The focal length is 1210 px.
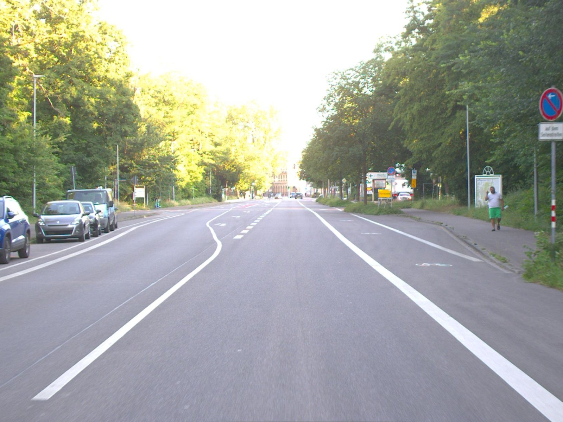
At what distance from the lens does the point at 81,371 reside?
34.2ft

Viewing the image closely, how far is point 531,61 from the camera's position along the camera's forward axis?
1456 inches

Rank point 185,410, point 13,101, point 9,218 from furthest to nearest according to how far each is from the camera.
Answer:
point 13,101 → point 9,218 → point 185,410

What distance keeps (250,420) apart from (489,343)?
5027 mm

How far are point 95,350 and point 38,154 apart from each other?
60152mm

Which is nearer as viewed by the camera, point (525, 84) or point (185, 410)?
point (185, 410)

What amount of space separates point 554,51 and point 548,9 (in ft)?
16.9

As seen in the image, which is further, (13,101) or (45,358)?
(13,101)

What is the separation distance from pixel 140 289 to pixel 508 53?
67.4ft

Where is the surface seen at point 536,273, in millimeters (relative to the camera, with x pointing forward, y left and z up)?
(22365, -4736, -1151)

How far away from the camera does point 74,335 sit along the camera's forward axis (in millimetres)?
13312

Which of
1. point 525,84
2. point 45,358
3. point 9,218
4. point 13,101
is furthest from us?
point 13,101

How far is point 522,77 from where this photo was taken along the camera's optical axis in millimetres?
41155

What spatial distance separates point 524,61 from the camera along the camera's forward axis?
3672cm

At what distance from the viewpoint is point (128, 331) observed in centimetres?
1344

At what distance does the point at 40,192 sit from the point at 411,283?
54.2 meters

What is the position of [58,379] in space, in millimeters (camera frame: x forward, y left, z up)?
(10062, 1853, -1392)

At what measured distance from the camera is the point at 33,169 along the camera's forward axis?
6787cm

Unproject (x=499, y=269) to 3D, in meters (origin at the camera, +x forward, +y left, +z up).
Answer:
(25.86, -4.68, -1.25)

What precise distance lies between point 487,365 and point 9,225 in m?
19.6

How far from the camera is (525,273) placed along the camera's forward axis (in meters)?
24.1

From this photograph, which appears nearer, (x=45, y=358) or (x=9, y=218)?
(x=45, y=358)

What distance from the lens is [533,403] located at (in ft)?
29.6
